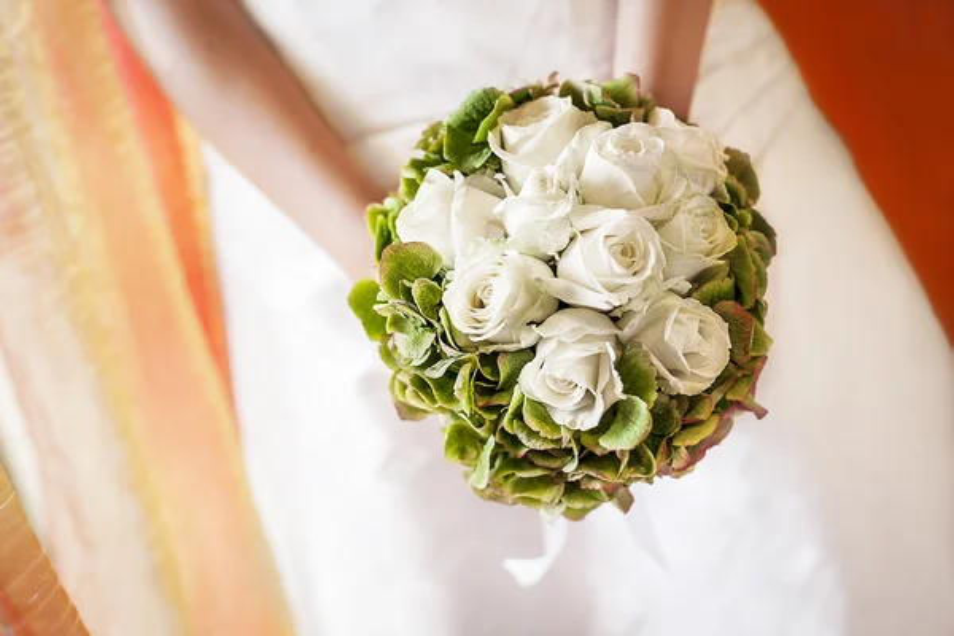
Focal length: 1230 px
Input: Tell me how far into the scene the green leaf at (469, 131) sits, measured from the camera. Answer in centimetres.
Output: 71.3cm.
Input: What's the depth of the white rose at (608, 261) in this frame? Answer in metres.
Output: 0.623m.
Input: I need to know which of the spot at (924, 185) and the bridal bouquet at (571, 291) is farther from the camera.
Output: The spot at (924, 185).
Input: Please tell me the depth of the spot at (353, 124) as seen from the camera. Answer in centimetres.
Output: 89.1cm.
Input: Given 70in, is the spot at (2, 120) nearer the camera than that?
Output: Yes.
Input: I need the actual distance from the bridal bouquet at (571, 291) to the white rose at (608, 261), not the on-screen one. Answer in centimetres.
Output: 3.0cm.
